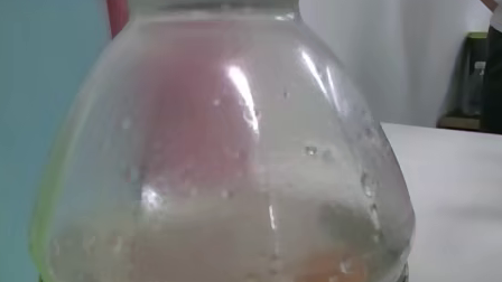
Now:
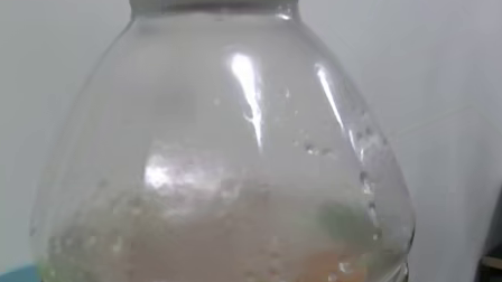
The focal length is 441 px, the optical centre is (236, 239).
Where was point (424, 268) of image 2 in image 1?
[379, 117]
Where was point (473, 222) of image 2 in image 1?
[430, 76]
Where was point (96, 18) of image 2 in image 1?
out of view
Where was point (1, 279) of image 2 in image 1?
out of view
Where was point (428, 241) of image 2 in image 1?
[383, 88]
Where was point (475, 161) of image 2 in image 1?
[432, 6]
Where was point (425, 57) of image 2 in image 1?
out of view
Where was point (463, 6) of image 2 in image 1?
out of view
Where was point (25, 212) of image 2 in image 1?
out of view
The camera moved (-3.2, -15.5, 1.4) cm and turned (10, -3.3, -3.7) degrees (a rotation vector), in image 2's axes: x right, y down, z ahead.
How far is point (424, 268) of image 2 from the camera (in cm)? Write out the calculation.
In image 1: (379, 117)
Lens distortion: small
With the camera's turn undone = (379, 117) rotated by (-10, 3.3, 3.7) degrees = (408, 205)
Shift in y = 205 - 268 = -63 px
Pixels from centre = 205 - 239 = -34 px
Depth = (focal length * move down - pixels from centre * move ahead) / shift = (441 * (-15.5) - (-34) * 1.4) / (-63) = (-6835.5 - (-47.6)) / (-63) = -6787.9 / (-63) = 107.7 cm
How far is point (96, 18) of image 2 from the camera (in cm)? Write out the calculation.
In image 1: out of view, so can't triangulate
Depth ~ 41.8 cm
